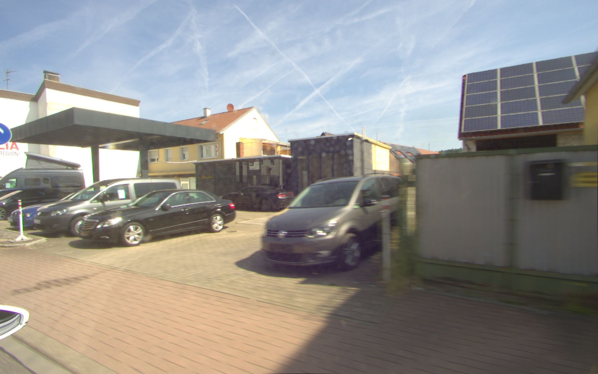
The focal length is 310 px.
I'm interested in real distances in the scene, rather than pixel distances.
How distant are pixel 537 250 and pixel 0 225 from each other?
17061mm

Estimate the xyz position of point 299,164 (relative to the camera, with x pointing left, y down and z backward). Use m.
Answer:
(0.02, -1.96, -22.29)

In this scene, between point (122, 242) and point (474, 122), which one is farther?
point (474, 122)

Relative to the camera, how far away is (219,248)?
786 cm

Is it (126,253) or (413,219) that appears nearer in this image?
(413,219)

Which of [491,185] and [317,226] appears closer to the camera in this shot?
[491,185]

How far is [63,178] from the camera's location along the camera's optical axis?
21.4 meters

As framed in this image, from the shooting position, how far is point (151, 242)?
892 centimetres

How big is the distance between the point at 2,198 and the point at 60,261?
12.8 meters

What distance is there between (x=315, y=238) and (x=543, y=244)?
322cm

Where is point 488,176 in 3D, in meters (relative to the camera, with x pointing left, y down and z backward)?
(-2.12, -0.18, -3.43)

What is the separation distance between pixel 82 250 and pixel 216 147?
795 inches

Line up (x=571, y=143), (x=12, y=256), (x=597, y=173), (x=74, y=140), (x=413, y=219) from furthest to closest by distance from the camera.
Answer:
(x=74, y=140) → (x=571, y=143) → (x=12, y=256) → (x=413, y=219) → (x=597, y=173)

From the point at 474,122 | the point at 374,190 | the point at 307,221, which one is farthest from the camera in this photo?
the point at 474,122

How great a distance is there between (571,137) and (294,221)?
825 cm

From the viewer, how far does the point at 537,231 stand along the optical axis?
10.9 ft

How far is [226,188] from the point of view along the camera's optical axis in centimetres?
2182

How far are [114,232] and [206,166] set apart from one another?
49.0ft

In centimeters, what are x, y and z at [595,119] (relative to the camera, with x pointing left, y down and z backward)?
(-615, -145, -635)

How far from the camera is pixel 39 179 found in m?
20.3

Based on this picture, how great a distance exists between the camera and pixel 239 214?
1573cm

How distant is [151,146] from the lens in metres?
21.5

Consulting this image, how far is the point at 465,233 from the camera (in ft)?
12.1
